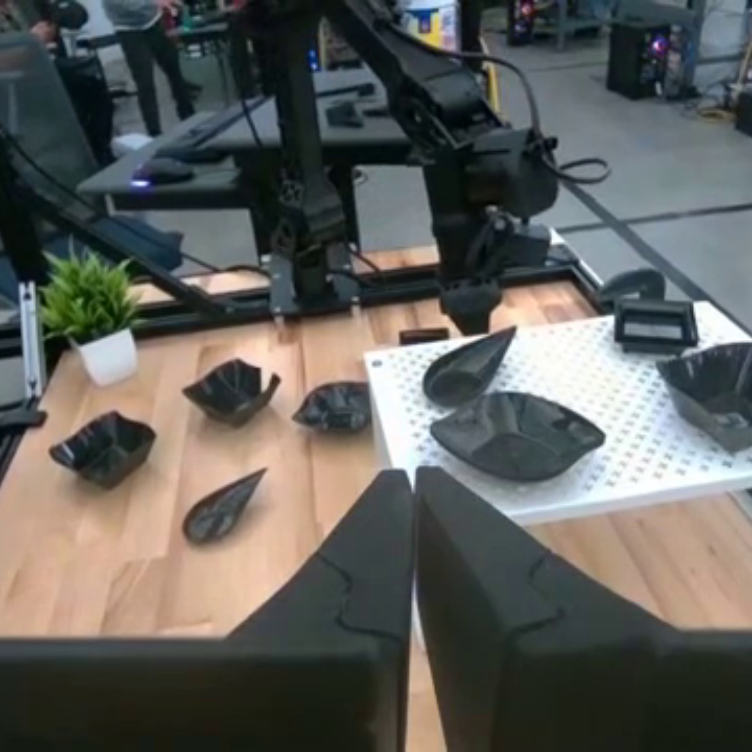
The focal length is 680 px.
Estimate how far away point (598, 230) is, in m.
3.022
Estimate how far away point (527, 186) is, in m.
0.584
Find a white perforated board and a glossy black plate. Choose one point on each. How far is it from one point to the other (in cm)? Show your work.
White perforated board: pixel (659, 462), depth ≈ 45.0 cm
Glossy black plate: pixel (514, 435), depth ≈ 44.4 cm
Gap across the image ≈ 10.0 cm
Depth gap = 45.0 - 44.4 = 0.6 cm
Straight-line distance = sqrt(gap across the image^2 + depth gap^2) = sqrt(10.0^2 + 0.6^2) = 10.0 cm
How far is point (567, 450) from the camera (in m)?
0.429
